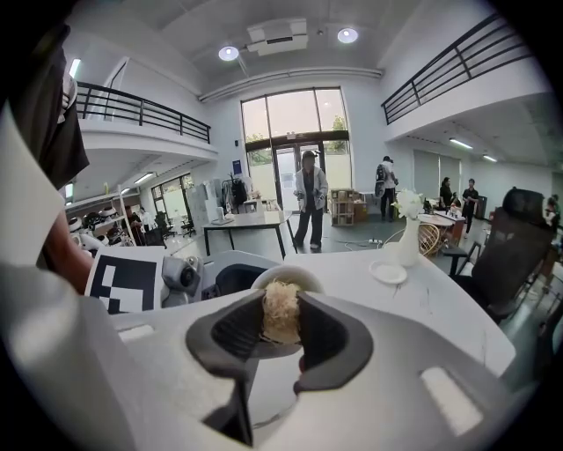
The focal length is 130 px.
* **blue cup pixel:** no blue cup visible
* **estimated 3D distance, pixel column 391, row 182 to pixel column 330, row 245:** 2.49 m
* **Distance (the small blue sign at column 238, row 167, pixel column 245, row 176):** 0.43 m
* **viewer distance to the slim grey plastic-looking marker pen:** slim grey plastic-looking marker pen not visible
